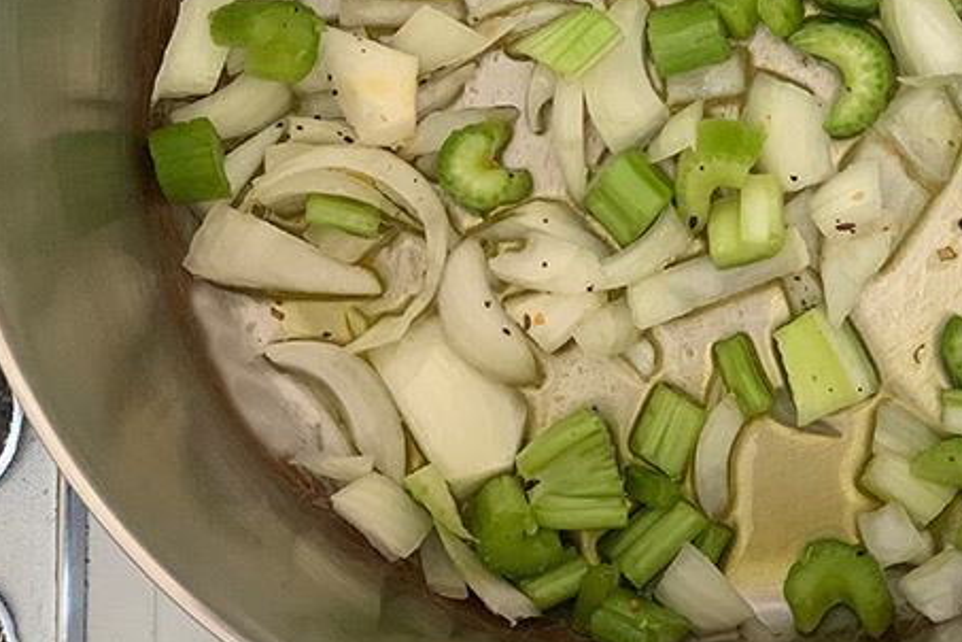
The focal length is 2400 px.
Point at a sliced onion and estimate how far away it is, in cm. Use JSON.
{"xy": [387, 181], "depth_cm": 56.5}
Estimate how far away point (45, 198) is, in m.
0.531
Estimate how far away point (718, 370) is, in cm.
56.7
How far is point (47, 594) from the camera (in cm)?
55.4
